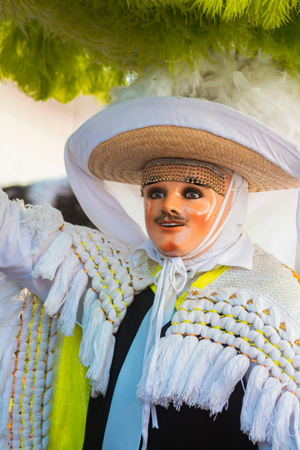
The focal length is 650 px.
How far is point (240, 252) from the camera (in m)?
1.348
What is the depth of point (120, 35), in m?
1.336
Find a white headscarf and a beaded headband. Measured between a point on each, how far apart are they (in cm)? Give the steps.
White headscarf: at (180, 267), depth ≈ 130.1 cm
Beaded headband: at (184, 173), depth ≈ 131.7 cm
Difference in the image plane ≈ 19.1 cm
Depth difference = 131.7 − 130.1 = 1.6 cm
Straight-line distance = √(difference in the image plane² + depth difference²) = √(19.1² + 1.6²) = 19.2 cm
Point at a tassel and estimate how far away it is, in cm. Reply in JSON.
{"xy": [164, 366], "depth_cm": 119.7}
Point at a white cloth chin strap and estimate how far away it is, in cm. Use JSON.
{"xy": [217, 220], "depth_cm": 132.1}
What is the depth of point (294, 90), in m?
1.336
